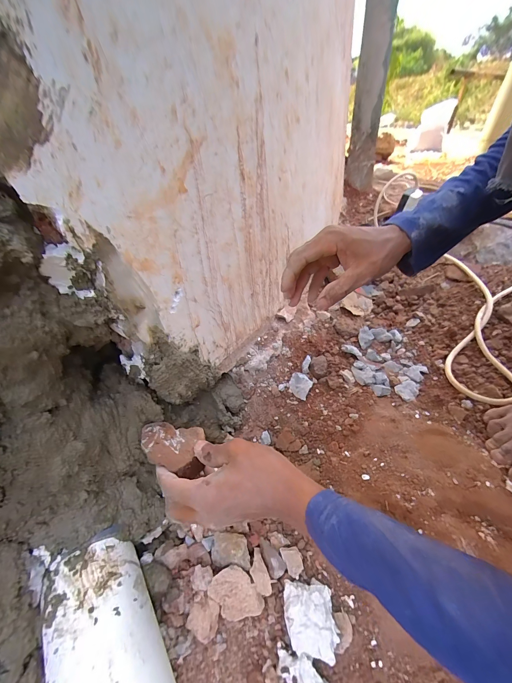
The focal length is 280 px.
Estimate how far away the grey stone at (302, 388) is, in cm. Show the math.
Edges: (306, 375), (295, 397)
Actual size ≈ 4.0 cm
Size in the image = sqrt((306 - 295)^2 + (397 - 375)^2) = 25 px
Distance = focal length * actual size / size in the image = 280 * 4.0 / 25 = 44.8 cm
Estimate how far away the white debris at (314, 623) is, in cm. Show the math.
Edges: (314, 584), (330, 666)
Actual size ≈ 8.9 cm
Size in the image = sqrt((330 - 314)^2 + (666 - 584)^2) = 84 px
Distance = focal length * actual size / size in the image = 280 * 8.9 / 84 = 29.7 cm
